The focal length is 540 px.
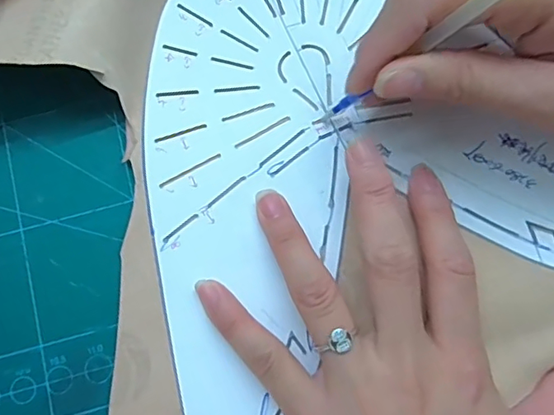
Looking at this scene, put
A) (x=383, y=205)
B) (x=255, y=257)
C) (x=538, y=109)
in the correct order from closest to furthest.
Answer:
1. (x=538, y=109)
2. (x=383, y=205)
3. (x=255, y=257)

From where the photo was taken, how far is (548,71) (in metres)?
0.186

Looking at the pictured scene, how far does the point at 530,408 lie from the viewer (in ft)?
0.753

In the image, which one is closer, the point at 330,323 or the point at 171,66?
the point at 330,323

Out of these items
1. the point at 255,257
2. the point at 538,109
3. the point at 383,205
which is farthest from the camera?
the point at 255,257

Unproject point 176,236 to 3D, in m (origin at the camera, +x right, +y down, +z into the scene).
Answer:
(-0.044, 0.012, 0.233)

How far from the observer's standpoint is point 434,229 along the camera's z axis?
224mm

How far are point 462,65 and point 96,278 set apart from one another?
0.168 meters

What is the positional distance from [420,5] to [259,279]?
4.93 inches

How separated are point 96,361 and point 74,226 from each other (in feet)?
0.189

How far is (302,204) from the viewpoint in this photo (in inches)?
9.44

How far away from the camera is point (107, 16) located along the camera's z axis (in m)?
0.218

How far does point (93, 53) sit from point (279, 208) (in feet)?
0.335

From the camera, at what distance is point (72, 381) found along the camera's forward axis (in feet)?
0.732

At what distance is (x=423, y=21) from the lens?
18.4cm

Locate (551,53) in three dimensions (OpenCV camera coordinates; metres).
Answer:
(0.092, -0.053, 0.186)

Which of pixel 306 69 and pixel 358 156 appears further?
pixel 306 69

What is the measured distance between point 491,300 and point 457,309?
0.097 feet

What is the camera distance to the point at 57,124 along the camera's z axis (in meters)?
0.240

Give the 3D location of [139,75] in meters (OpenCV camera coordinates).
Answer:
(-0.062, -0.060, 0.235)

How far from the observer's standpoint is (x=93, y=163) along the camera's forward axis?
0.238 meters

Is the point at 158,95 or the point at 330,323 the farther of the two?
the point at 158,95

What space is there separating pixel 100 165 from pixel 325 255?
0.353ft
